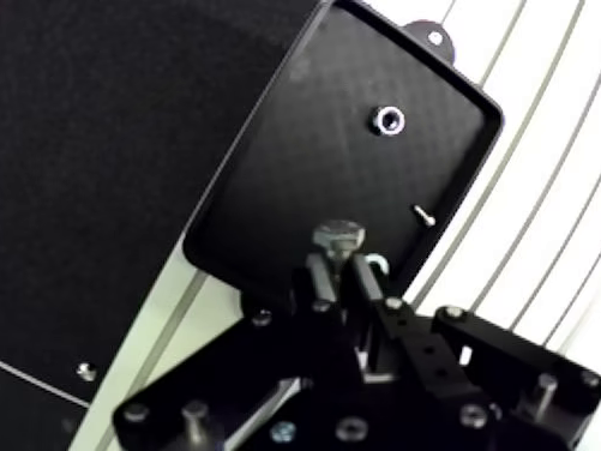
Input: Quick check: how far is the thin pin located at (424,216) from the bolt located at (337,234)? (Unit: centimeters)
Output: 16.3
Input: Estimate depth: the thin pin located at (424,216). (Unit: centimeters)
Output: 31.4
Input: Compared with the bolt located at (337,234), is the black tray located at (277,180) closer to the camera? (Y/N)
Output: N
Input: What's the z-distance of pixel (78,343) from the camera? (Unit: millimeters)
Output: 1331
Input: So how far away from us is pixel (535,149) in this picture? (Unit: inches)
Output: 12.8
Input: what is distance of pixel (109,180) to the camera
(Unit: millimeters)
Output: 1217
